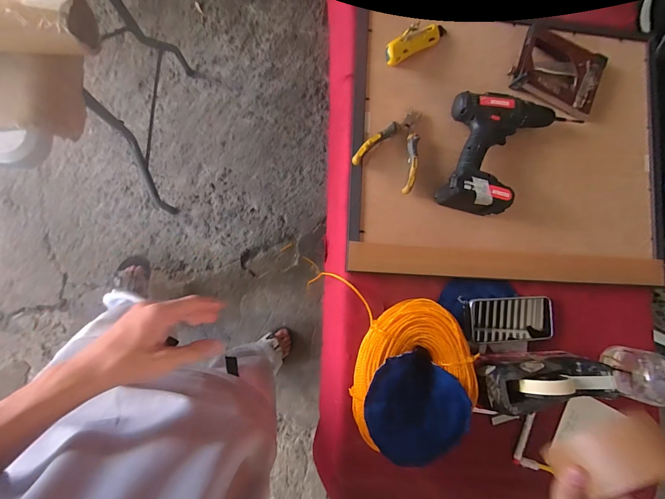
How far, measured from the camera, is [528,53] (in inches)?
24.48

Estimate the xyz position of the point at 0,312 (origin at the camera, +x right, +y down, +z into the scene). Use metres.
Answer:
(-1.233, 0.233, 1.240)

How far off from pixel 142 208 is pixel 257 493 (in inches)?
48.48

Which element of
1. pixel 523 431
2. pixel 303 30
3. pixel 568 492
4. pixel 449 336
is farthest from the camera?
pixel 303 30

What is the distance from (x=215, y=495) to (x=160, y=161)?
1.307 metres

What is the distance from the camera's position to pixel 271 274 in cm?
133.3

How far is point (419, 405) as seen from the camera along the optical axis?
0.476 m

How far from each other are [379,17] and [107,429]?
0.742 meters

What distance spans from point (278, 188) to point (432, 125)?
0.844 m

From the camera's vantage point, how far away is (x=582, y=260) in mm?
637

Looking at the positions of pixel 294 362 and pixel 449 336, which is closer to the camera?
pixel 449 336

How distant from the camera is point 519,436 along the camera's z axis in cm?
59.2

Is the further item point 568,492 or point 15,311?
point 15,311

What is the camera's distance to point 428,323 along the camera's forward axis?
1.676 feet

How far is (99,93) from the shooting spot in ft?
4.340

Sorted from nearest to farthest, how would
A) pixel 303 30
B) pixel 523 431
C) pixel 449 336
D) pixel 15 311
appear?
pixel 449 336, pixel 523 431, pixel 15 311, pixel 303 30

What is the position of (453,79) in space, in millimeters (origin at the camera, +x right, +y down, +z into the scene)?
(222, -312, 613)

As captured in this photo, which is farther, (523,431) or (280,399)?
(280,399)

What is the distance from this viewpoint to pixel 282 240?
52.85 inches

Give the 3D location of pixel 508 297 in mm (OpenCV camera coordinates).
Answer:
(325, 88, 618)

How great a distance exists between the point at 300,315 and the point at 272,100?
0.884 metres

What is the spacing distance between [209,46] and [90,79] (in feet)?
1.572

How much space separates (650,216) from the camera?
25.78 inches
